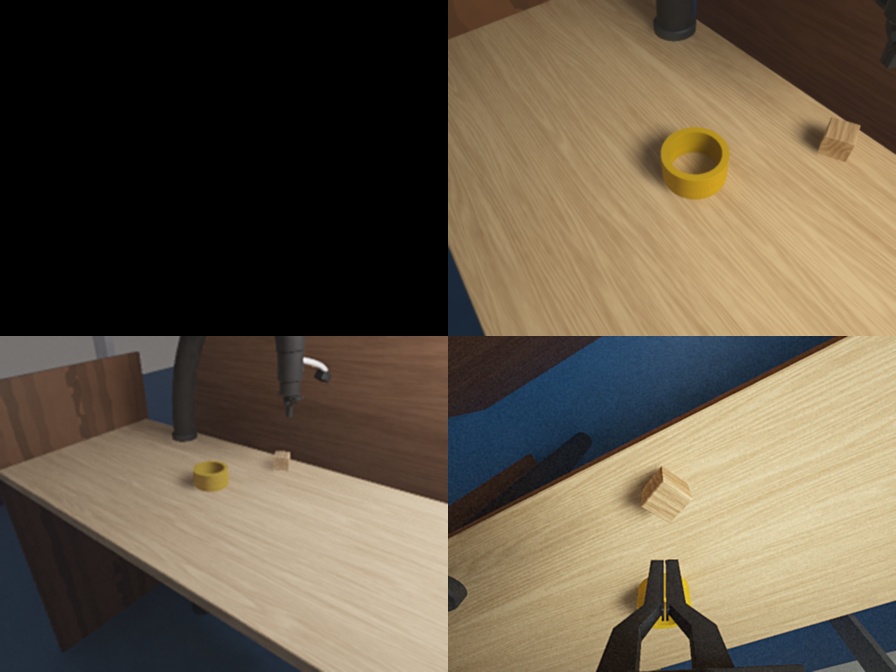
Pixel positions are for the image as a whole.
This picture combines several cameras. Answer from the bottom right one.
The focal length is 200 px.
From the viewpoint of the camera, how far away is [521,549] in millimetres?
299

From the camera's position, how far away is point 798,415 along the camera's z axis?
0.742 feet

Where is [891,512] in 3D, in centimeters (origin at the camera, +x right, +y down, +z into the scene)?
(35.1, 1.3, 32.1)

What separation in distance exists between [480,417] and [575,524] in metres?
1.093

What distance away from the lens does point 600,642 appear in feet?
1.551

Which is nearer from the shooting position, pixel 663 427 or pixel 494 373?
pixel 663 427

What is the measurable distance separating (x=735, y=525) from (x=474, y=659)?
2.176 feet

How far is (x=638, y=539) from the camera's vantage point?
307mm

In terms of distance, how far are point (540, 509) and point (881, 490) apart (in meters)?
0.482

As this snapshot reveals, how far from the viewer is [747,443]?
0.784 feet

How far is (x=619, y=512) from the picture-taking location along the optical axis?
278mm

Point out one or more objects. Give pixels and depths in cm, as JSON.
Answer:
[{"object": "block", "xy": [666, 495], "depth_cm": 22.0}]

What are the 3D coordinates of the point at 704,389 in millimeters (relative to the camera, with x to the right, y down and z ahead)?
(156, -545, 951)

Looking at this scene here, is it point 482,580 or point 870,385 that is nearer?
point 870,385

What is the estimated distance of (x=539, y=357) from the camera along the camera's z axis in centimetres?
66.9

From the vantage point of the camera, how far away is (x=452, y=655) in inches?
17.56

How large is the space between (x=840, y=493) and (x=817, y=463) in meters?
0.072

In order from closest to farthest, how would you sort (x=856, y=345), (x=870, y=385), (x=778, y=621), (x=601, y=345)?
1. (x=856, y=345)
2. (x=870, y=385)
3. (x=778, y=621)
4. (x=601, y=345)
